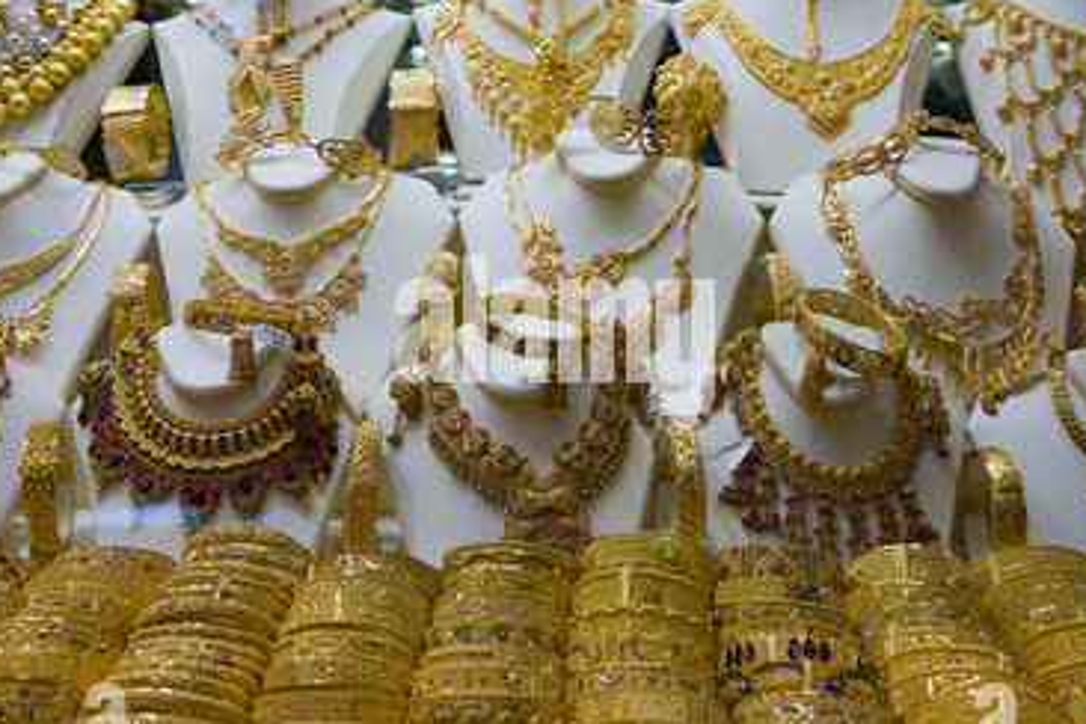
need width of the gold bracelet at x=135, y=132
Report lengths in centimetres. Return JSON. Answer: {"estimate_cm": 5}
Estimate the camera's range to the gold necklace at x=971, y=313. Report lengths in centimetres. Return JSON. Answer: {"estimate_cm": 160}
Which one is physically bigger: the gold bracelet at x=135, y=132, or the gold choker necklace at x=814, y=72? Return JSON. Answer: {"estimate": "gold choker necklace"}
